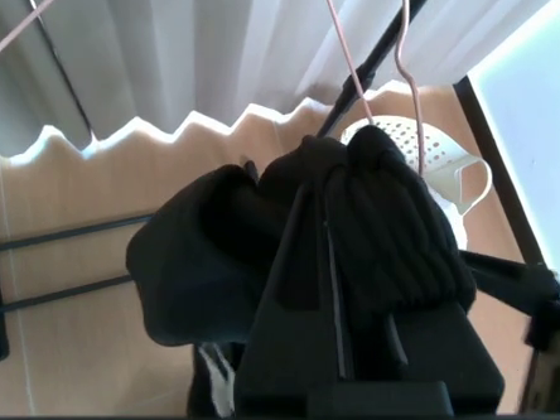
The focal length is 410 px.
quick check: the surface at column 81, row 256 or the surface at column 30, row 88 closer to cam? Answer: the surface at column 30, row 88
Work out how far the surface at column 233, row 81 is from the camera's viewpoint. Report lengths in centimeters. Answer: 118.3 cm
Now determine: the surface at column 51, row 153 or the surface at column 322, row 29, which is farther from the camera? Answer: the surface at column 51, row 153
